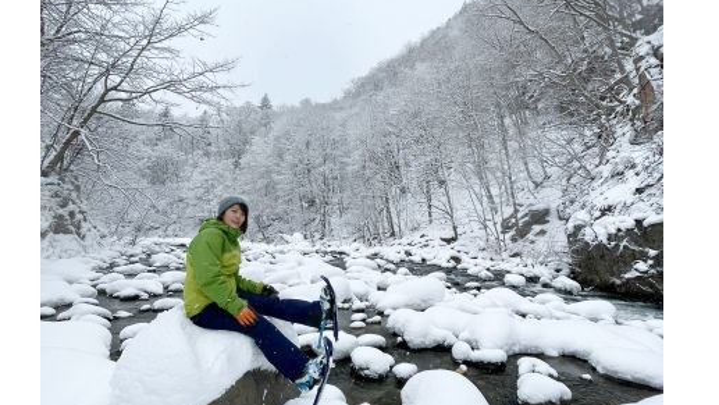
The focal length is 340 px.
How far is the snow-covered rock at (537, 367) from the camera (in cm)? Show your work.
Edges: (517, 372), (559, 374)
True size ≈ 37.1 cm
Size in pixels = √((559 - 517)² + (374 - 372)²) = 42 px
Depth = focal length · true size / size in pixels = 340 · 37.1 / 42 = 300.3 cm
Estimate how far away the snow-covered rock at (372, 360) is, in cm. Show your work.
Edges: (350, 363), (394, 363)
True size ≈ 39.5 cm
Size in pixels = 394 - 350 = 44 px
Depth = focal length · true size / size in pixels = 340 · 39.5 / 44 = 305.2 cm
